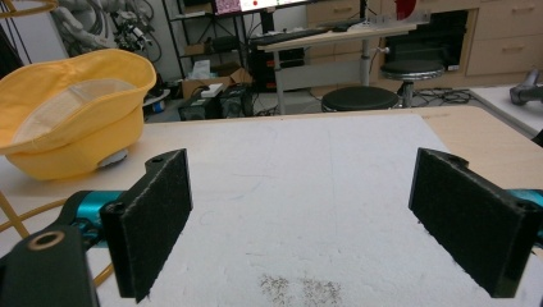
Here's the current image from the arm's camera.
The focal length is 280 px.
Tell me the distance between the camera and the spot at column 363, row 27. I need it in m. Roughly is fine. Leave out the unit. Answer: 1.5
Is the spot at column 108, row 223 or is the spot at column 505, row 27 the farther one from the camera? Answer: spot at column 505, row 27
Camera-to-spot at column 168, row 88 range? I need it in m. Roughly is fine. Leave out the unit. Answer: 3.1
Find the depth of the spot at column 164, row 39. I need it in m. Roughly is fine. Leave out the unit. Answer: 3.1
